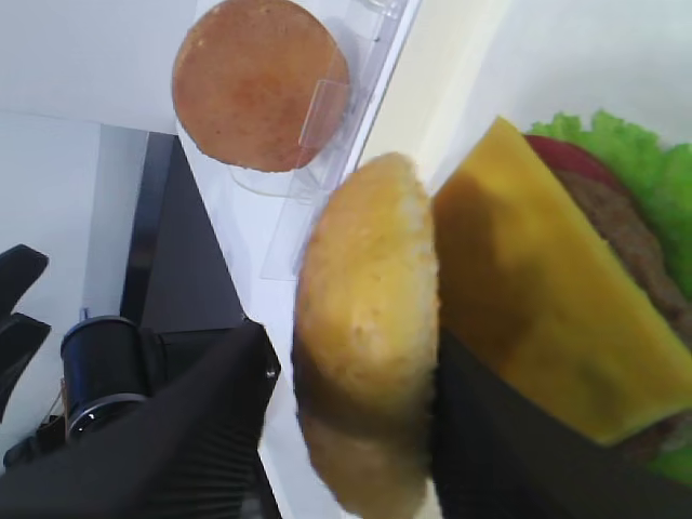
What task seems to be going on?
Assembling a burger

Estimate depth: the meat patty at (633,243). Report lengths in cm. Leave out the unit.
12.2

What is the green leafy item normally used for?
Eating, often in burgers or salads

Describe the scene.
A dark gripper holds a golden-brown, bun-like item over a pale surface. To the right are burger-style layers, including a yellow square slice, something brown, a red edge and green leaves. A round brown disc and clear plastic pieces are at the top left, with black equipment at the left.

